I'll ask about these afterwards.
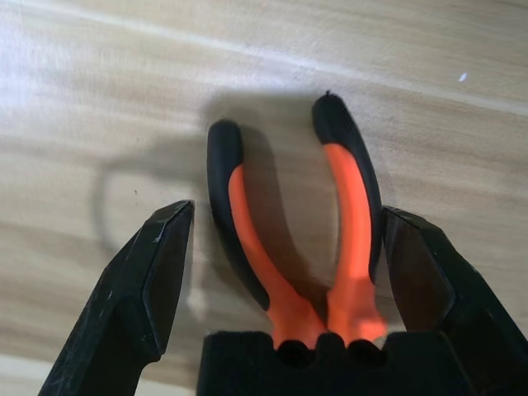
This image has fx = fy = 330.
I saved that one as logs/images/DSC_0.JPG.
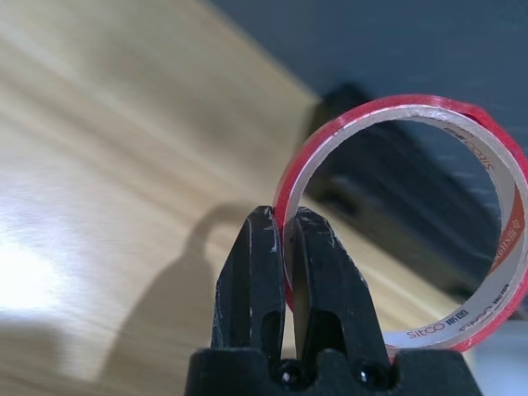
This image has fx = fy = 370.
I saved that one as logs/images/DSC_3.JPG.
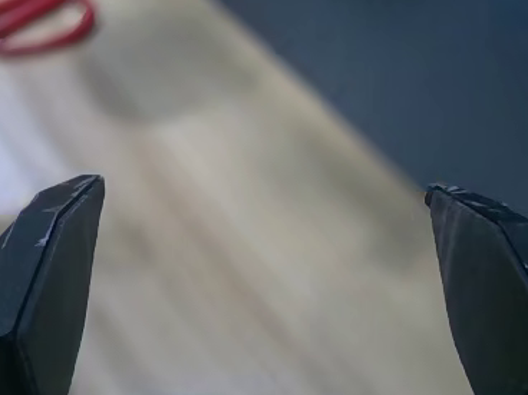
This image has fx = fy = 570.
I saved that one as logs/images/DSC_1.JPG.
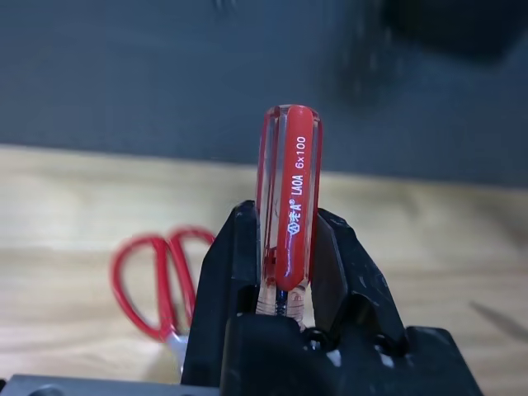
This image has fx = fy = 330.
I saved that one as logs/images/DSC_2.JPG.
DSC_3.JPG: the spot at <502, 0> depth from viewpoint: 18.4 cm.
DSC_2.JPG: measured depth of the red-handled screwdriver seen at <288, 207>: 10.2 cm.
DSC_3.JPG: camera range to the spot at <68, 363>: 12.5 cm.
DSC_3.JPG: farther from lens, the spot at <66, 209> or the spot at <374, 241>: The spot at <374, 241>.
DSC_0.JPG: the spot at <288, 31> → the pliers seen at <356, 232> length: 7.4 cm.
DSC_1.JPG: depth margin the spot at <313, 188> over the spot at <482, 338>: 20.8 cm.
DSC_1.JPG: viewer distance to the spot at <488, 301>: 10.2 cm.
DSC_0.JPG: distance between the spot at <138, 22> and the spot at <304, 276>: 11.0 cm.
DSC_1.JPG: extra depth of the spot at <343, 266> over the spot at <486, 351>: 18.2 cm.
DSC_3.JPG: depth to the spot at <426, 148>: 26.5 cm.
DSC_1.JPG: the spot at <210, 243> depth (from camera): 27.8 cm.
